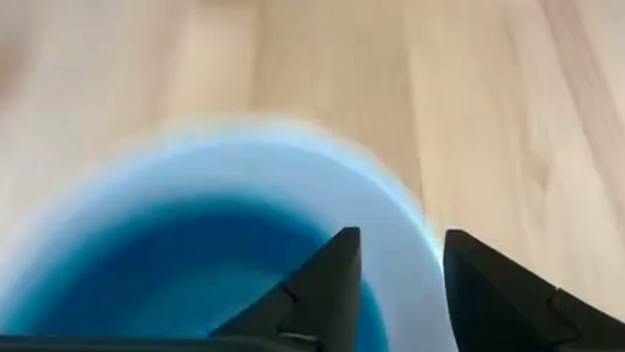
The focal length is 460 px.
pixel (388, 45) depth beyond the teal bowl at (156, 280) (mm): 98
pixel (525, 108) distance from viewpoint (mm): 234
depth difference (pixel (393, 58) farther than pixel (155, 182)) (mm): 97
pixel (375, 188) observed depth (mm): 151
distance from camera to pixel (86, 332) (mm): 152
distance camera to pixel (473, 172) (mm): 220
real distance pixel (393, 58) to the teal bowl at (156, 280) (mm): 170
